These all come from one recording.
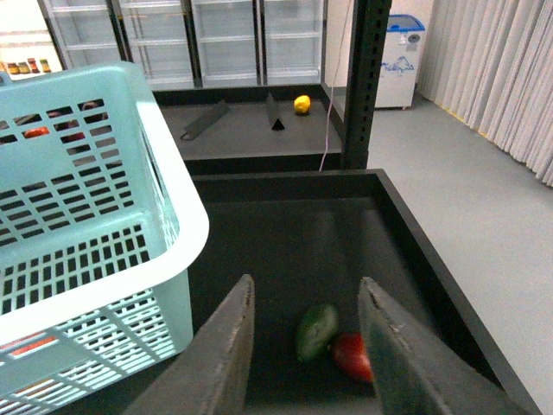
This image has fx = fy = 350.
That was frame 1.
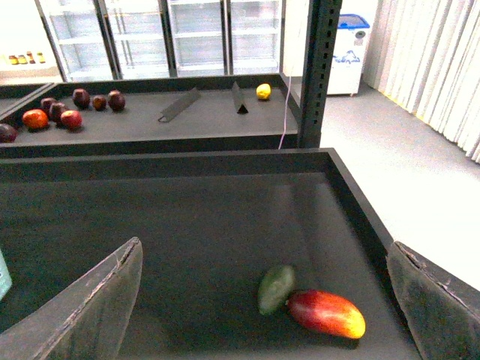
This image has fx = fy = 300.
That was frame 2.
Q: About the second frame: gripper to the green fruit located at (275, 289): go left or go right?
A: right
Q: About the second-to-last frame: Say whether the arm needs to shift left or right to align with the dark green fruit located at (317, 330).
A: right
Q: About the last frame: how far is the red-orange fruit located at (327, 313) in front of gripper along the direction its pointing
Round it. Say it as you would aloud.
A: twenty-two centimetres
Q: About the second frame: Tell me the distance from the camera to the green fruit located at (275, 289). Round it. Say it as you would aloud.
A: forty-nine centimetres
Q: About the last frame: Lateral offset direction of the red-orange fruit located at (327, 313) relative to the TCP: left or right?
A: right
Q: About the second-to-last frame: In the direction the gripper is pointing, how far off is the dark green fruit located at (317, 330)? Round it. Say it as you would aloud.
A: twenty-seven centimetres
